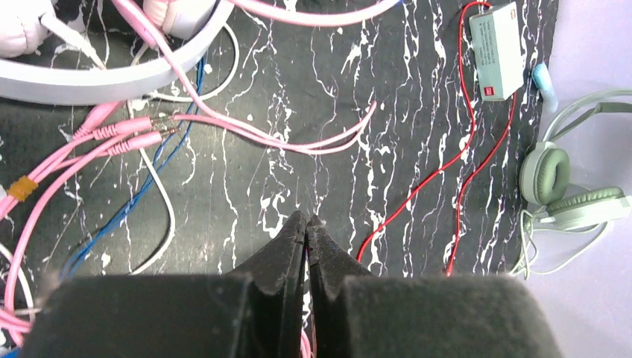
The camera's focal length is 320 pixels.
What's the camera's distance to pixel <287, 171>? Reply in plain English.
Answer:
It's 292 mm away.
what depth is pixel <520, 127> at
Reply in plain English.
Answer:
538 mm.
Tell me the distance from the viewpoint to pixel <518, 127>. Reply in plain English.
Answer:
About 533 mm from the camera.
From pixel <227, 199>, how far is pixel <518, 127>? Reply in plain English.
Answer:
Around 506 mm, point to point.
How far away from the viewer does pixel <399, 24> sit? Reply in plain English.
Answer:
Looks like 348 mm.
